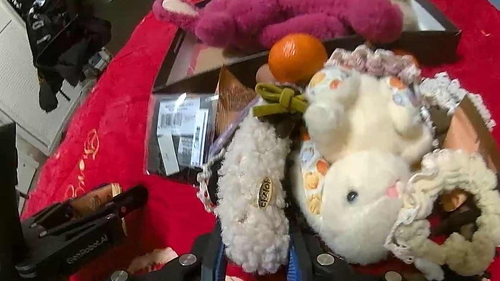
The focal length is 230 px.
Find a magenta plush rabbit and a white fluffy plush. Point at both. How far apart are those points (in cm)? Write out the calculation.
Magenta plush rabbit: pixel (249, 18), depth ≈ 19.2 cm
White fluffy plush: pixel (255, 236), depth ≈ 8.9 cm
Offset in the image plane ≈ 16.7 cm
Depth offset = 19.2 − 8.9 = 10.3 cm
Distance = √(offset in the image plane² + depth offset²) = √(16.7² + 10.3²) = 19.6 cm
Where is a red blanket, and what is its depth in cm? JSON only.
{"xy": [75, 169], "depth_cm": 26.6}
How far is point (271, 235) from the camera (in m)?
0.091
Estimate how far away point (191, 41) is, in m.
0.288
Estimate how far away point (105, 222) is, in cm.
12.1
